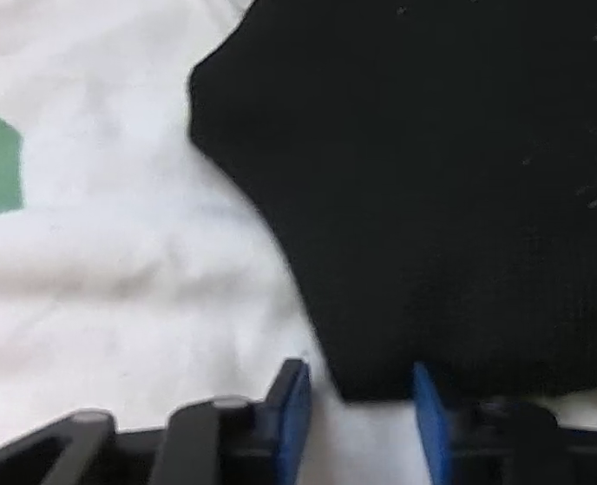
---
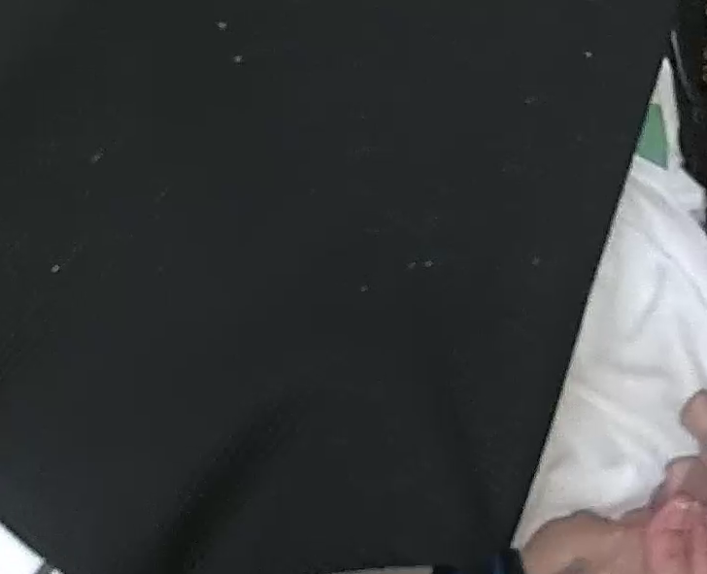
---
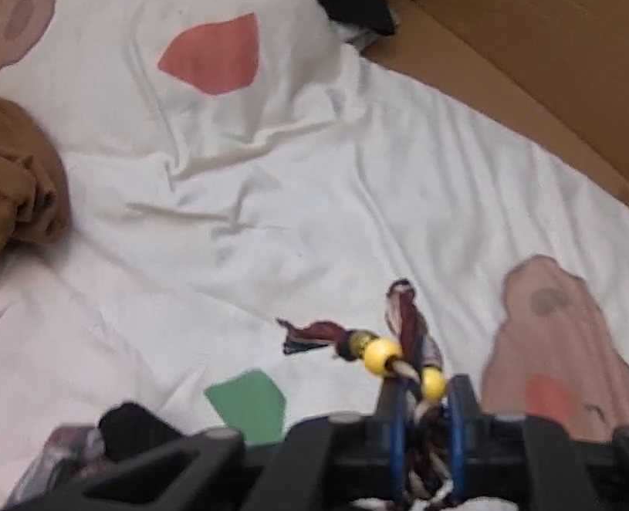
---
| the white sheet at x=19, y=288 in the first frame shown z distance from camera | 167 mm. |
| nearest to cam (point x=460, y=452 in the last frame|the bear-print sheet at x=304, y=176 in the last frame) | Point x=460, y=452 in the last frame. |
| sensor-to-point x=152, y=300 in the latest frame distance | 318 mm. |
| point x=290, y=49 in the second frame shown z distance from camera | 217 mm. |
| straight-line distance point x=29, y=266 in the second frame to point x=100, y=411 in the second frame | 44 mm. |
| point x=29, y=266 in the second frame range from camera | 176 mm. |
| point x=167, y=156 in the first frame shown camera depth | 201 mm. |
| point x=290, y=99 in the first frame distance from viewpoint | 190 mm. |
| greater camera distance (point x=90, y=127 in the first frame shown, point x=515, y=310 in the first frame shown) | Point x=90, y=127 in the first frame shown. |
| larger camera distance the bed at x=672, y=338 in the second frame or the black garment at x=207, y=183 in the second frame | The bed. |
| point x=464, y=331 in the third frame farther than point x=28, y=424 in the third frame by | 83 mm. |
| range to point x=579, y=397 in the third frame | 336 mm. |
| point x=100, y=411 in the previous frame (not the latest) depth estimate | 168 mm. |
